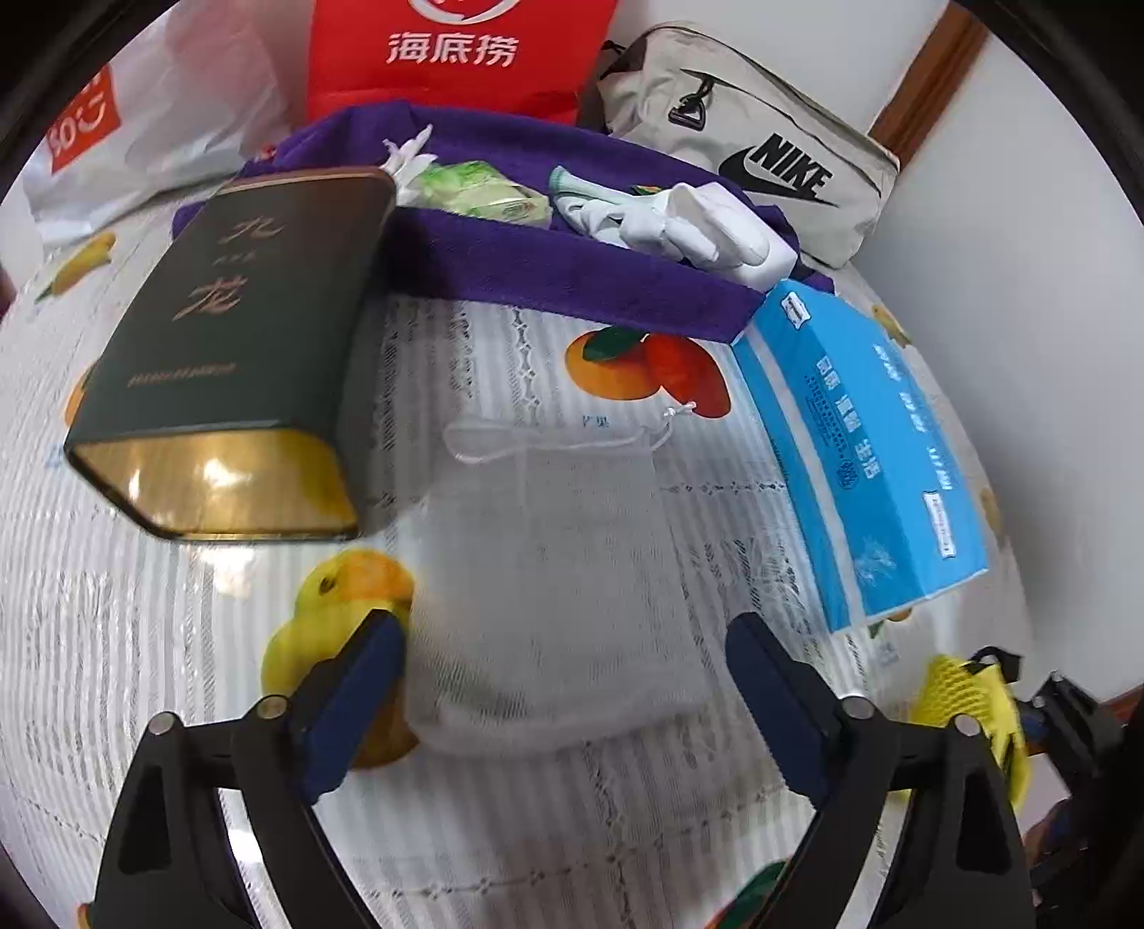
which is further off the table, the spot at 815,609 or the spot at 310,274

the spot at 310,274

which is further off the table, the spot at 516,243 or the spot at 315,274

the spot at 315,274

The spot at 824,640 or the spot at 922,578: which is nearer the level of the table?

the spot at 824,640

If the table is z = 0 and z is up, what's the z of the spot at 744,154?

about 0.070 metres

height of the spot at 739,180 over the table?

about 0.044 metres

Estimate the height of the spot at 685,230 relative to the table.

about 0.047 metres

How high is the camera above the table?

about 0.126 metres

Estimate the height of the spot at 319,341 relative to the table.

about 0.060 metres

